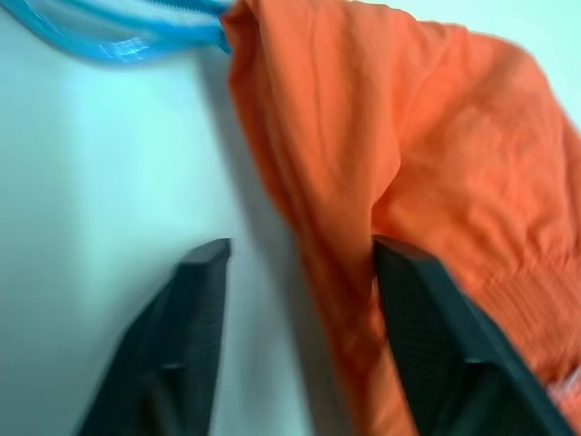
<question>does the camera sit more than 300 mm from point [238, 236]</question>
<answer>No.</answer>
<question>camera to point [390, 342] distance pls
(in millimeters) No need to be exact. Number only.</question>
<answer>86</answer>
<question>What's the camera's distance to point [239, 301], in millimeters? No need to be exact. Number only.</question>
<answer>103</answer>
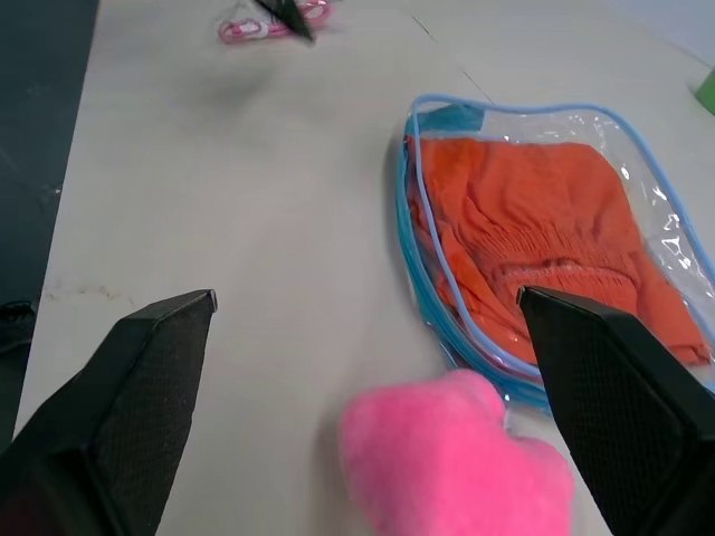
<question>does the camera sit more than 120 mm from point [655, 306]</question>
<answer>Yes.</answer>
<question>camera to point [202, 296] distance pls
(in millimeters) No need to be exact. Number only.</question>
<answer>96</answer>
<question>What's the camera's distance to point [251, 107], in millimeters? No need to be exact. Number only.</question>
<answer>376</answer>
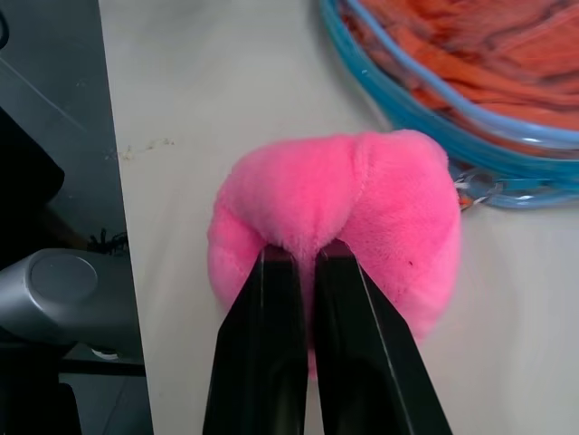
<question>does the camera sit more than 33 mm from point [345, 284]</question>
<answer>Yes.</answer>
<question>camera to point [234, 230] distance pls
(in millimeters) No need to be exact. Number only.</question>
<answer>100</answer>
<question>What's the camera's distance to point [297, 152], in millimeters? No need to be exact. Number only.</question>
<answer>98</answer>
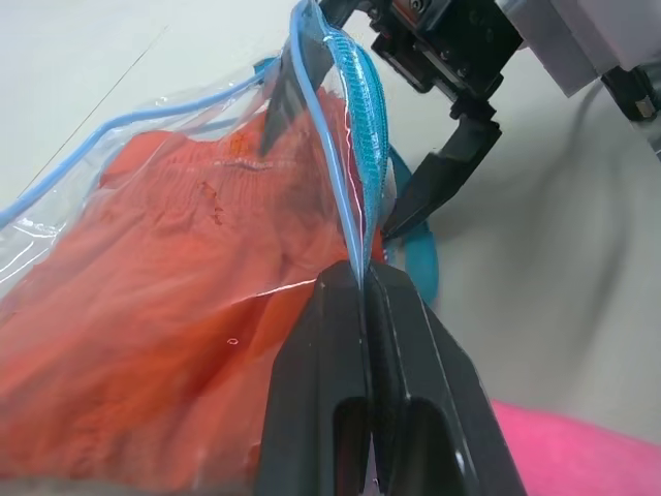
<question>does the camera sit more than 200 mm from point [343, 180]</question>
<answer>No.</answer>
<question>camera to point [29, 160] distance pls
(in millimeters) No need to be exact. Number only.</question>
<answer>319</answer>
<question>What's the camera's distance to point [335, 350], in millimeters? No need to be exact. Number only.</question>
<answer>63</answer>
